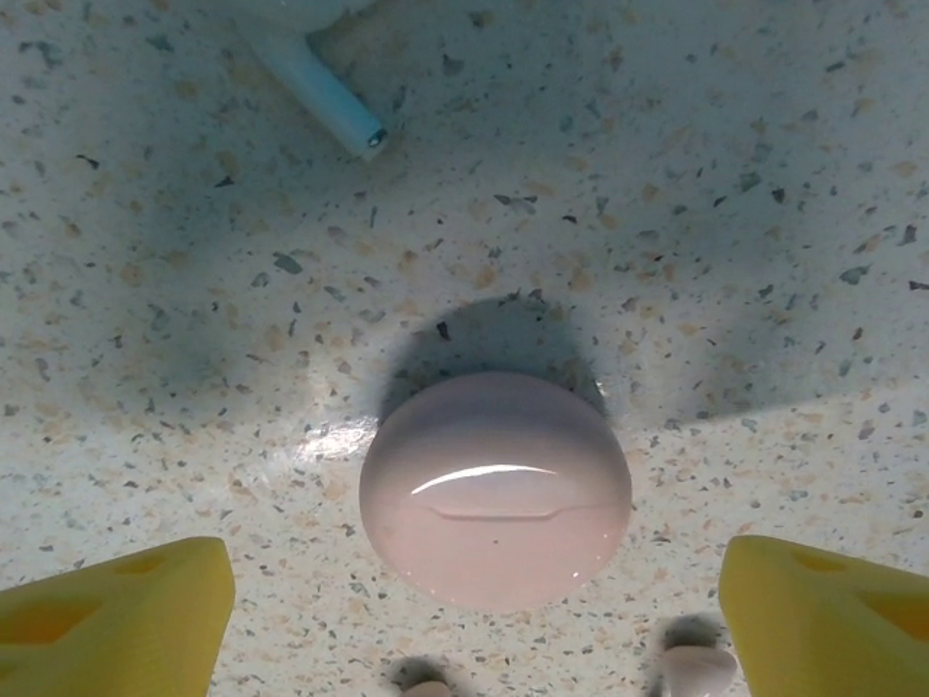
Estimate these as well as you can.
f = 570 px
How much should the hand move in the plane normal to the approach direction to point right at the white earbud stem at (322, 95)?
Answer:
left by 0.022 m; up by 0.070 m
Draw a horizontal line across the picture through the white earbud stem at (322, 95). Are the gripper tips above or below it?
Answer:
below
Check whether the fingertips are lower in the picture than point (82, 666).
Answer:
no
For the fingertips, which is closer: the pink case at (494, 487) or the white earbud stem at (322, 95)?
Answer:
the pink case
